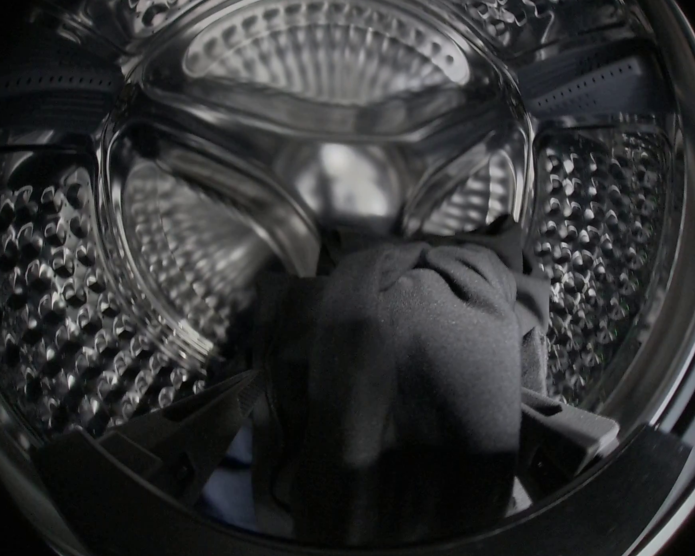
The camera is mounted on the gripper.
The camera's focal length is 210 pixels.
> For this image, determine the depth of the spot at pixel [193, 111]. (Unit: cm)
~11.5 centimeters
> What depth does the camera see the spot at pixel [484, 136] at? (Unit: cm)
~16.3 centimeters
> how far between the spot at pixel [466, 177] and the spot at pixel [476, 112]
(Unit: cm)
~7.4 centimeters
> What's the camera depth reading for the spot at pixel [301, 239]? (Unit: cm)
~16.8 centimeters
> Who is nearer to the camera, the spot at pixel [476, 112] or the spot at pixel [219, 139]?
the spot at pixel [219, 139]
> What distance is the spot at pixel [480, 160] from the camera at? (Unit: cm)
~17.5 centimeters
